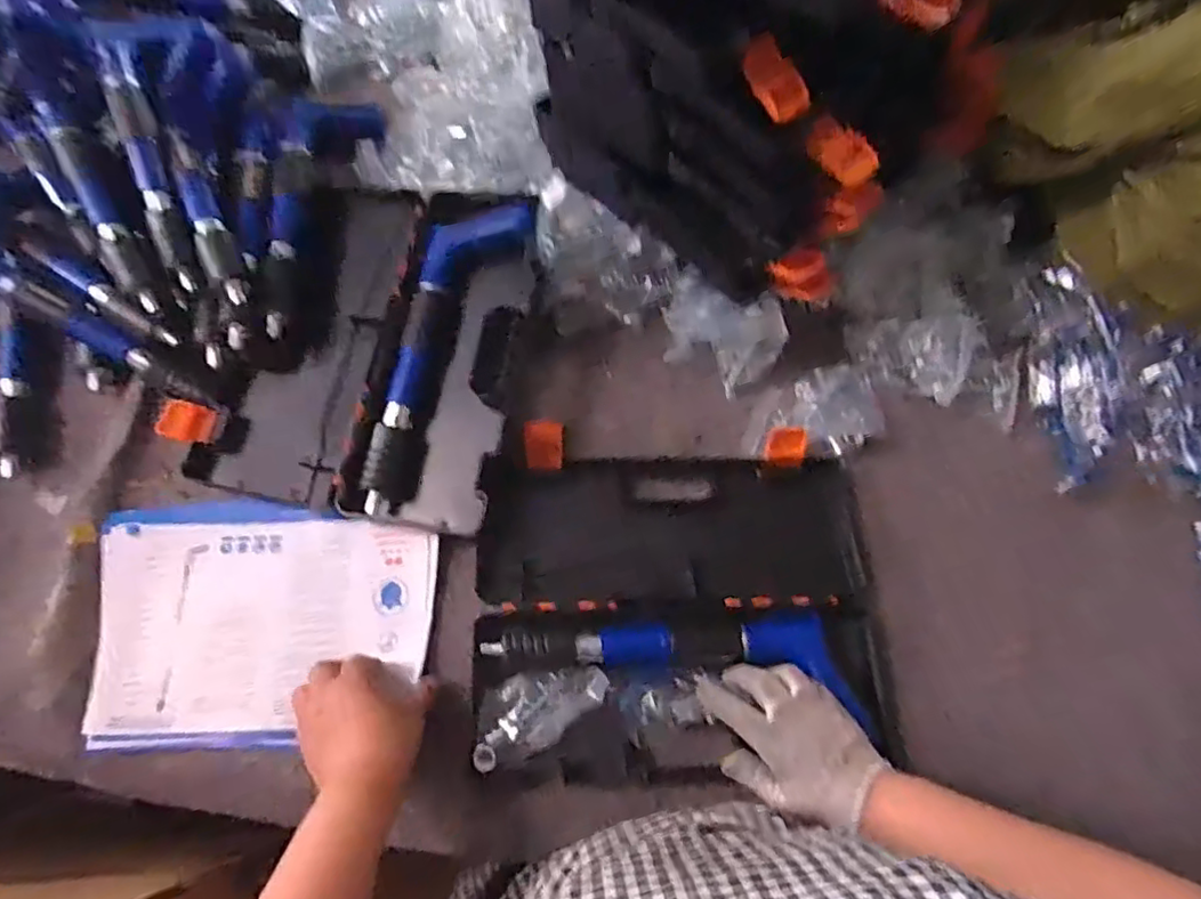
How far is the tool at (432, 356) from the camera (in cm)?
65.4
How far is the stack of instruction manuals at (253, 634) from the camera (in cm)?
59.6
